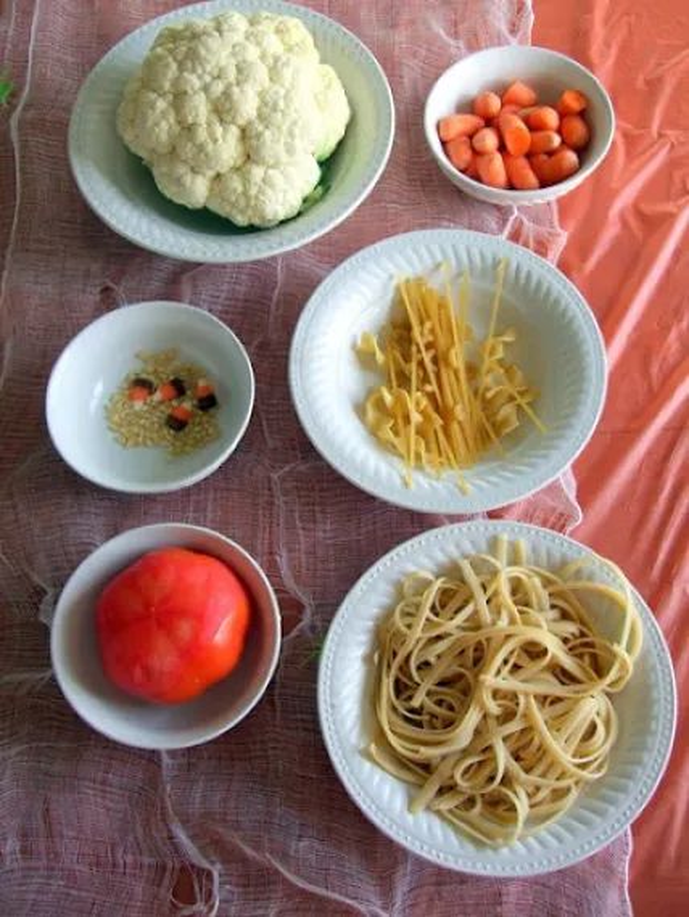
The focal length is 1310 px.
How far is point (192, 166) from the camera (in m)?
0.911
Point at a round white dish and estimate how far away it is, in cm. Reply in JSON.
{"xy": [393, 793], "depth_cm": 81.1}
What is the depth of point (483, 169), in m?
0.977
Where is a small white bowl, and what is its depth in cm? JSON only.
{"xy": [137, 711], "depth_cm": 83.4}
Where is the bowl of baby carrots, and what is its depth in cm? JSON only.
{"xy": [519, 124], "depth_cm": 98.4}
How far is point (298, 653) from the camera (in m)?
0.865
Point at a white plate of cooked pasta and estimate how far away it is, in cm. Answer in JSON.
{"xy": [496, 697], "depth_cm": 83.2}
